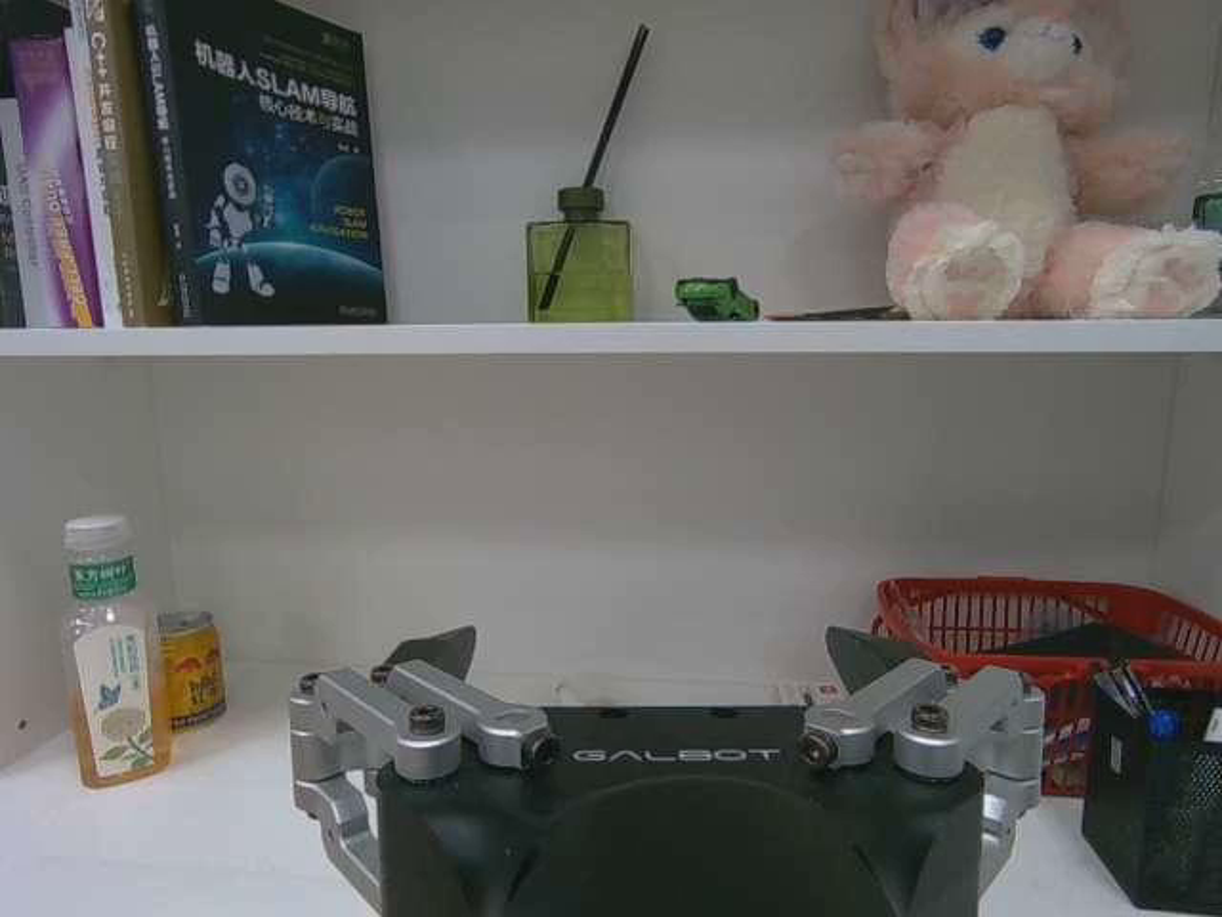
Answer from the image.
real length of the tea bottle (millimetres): 207
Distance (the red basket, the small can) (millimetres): 750
